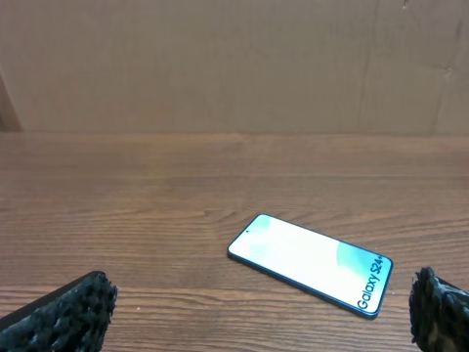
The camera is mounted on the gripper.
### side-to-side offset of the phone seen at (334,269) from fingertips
right 2.6in

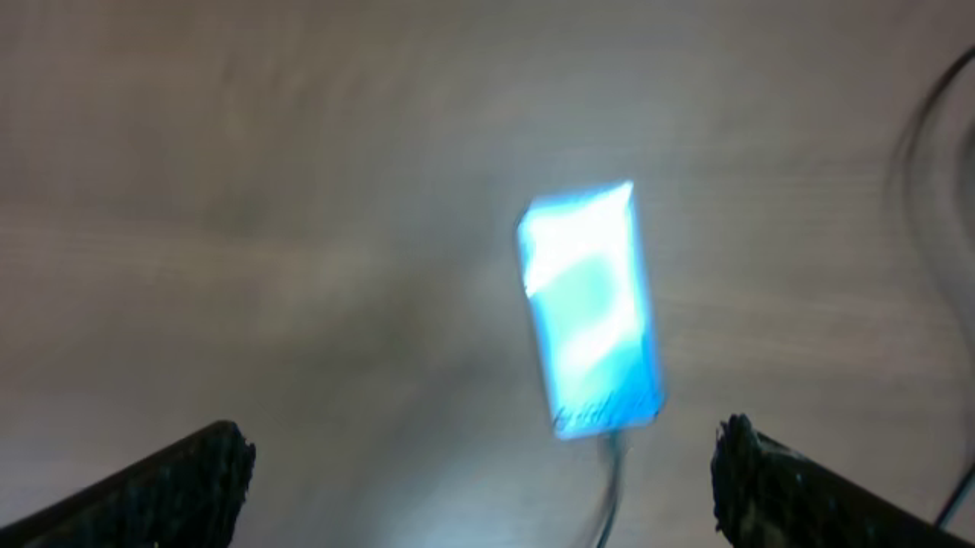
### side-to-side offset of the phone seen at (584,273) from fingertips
right 2.6in

